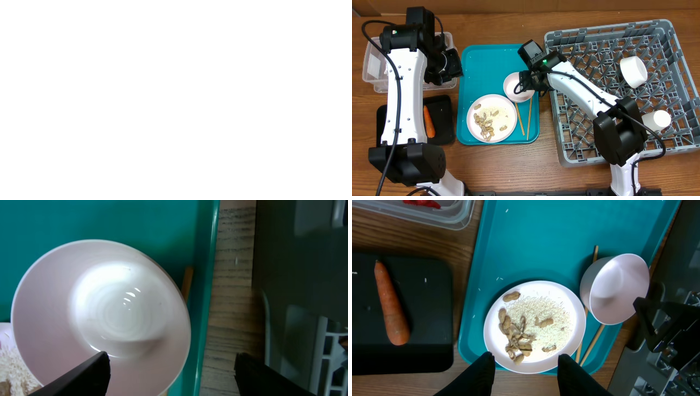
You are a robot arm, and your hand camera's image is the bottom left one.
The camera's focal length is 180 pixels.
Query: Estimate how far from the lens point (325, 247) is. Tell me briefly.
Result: Roughly 7.1 cm from the viewpoint.
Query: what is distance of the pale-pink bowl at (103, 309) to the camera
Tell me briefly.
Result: Looks like 15.2 cm.
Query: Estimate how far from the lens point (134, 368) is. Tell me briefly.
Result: 15.0 cm.
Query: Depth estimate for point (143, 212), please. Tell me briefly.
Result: Around 14.6 cm.
